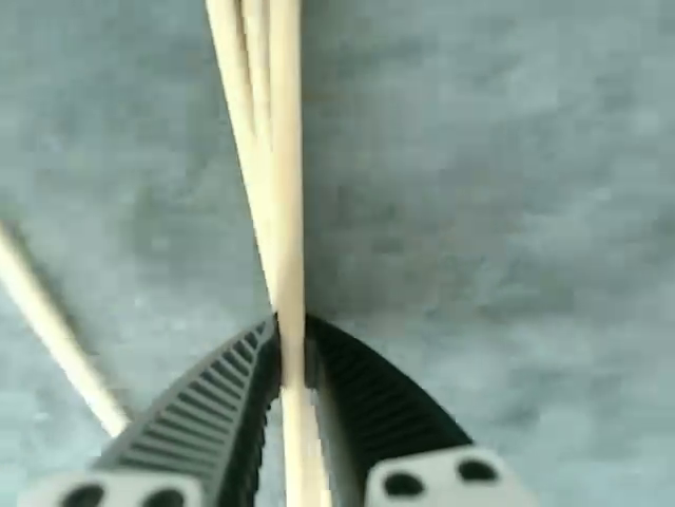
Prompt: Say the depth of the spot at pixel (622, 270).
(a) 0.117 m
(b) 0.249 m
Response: a

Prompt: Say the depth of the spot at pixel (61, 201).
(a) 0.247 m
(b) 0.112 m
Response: b

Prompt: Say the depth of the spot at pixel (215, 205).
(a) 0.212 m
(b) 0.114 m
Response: b

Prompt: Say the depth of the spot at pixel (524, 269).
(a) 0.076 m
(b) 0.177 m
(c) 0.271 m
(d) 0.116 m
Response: d

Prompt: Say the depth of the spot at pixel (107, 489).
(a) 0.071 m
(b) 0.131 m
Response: a

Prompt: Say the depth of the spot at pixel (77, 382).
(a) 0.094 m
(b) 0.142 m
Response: b

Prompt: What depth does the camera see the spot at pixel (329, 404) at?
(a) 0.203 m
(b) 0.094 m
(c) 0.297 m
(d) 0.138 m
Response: b

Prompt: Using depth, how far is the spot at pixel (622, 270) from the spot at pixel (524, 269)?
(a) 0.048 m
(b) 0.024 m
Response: b

